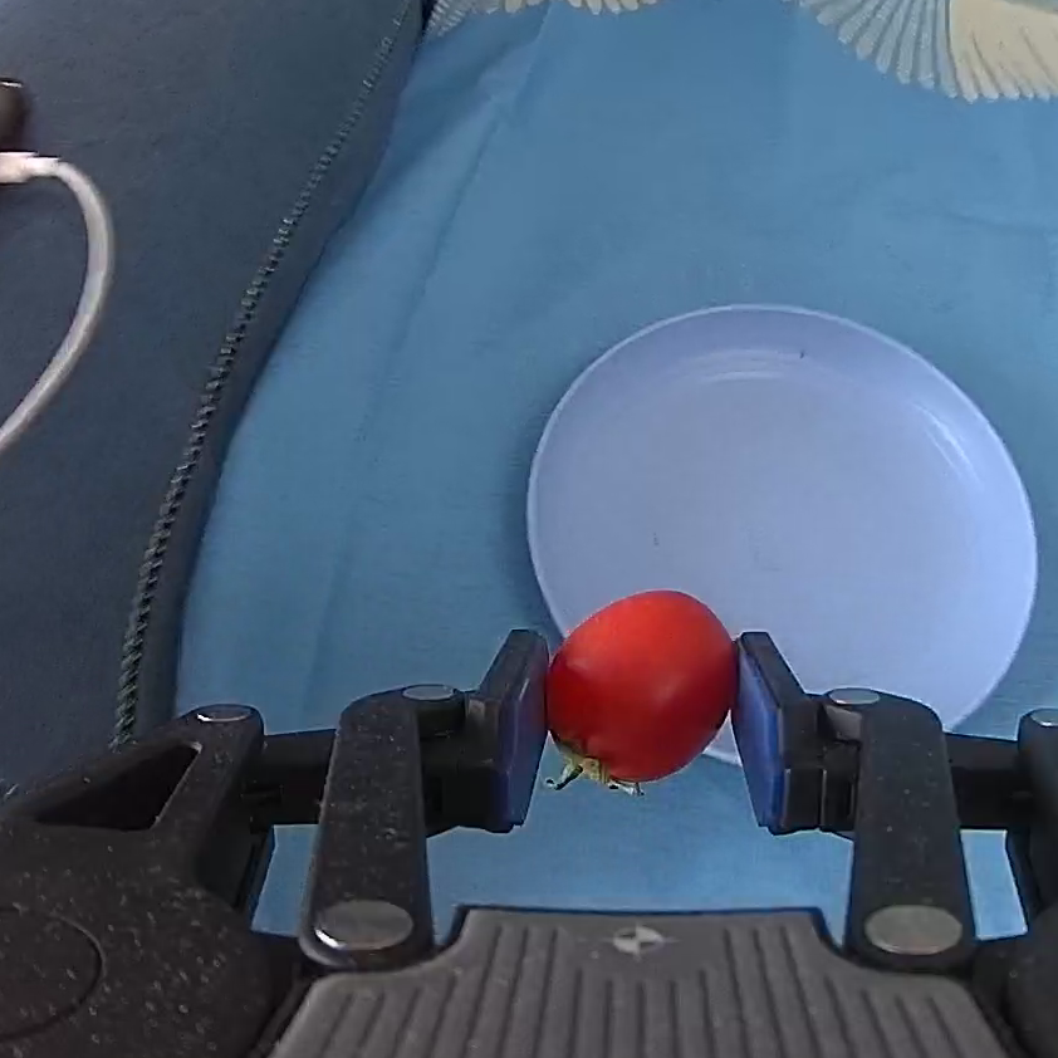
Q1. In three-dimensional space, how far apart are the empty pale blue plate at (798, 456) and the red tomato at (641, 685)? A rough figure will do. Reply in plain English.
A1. Estimated: 10 inches.

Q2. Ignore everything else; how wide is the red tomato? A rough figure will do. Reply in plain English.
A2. Maybe 1 inch.

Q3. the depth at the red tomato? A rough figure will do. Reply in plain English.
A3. 5 inches.

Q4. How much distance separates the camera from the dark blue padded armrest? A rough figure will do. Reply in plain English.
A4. Somewhere near 12 inches.

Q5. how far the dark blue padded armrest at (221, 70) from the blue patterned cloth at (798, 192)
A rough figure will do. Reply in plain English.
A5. About 11 inches apart.

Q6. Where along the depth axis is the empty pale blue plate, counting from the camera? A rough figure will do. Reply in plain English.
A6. That's 14 inches.

